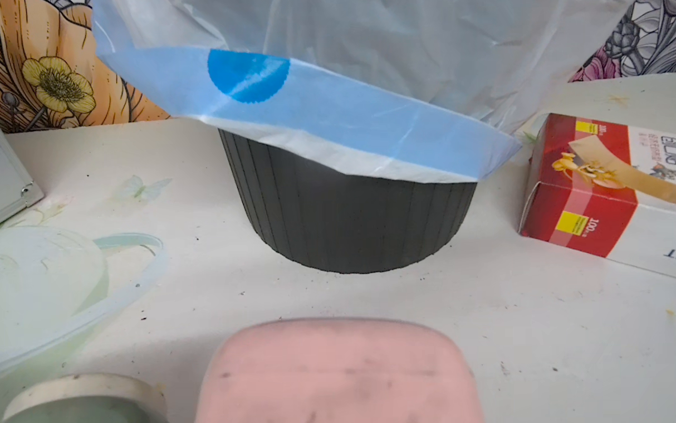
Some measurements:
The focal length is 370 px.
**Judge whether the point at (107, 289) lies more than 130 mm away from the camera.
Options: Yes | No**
Yes

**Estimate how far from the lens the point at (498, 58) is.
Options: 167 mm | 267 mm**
167 mm

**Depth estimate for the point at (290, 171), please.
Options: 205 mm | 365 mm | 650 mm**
205 mm

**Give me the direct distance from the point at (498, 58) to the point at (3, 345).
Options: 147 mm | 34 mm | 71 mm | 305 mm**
305 mm

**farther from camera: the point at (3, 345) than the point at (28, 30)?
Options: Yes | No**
No

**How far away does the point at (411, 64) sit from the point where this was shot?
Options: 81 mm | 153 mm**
153 mm

